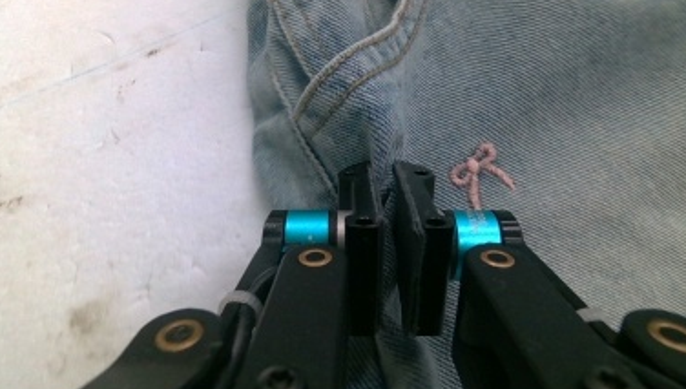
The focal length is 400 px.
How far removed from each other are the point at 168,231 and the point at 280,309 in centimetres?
7.0

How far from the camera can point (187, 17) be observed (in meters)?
0.162

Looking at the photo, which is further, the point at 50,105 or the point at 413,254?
the point at 50,105

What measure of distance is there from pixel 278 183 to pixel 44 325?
0.070 meters

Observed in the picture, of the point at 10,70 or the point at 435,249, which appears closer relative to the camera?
the point at 435,249

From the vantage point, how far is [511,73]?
138mm

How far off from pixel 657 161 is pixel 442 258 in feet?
0.335

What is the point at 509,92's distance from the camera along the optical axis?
0.136m

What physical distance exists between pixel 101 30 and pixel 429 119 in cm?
13.4

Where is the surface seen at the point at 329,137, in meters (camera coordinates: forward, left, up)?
(0.106, 0.004, 0.015)

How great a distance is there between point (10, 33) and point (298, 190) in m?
0.143

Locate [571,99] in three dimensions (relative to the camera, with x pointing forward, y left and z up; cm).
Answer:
(13.9, -8.1, 3.4)

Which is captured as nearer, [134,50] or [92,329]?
[92,329]

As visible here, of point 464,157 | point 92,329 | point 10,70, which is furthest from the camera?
point 10,70

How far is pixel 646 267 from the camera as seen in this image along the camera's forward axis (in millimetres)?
111

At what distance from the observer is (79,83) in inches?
5.64

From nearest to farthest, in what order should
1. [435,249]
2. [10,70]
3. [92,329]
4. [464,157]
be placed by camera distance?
[435,249] < [92,329] < [464,157] < [10,70]

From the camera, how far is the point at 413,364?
0.087 m

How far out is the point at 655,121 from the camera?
0.454ft

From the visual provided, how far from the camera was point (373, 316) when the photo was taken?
0.083 m

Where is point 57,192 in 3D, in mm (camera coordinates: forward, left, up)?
(121, 87, 1)

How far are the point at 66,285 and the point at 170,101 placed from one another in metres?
0.068

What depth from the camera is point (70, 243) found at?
0.371 feet
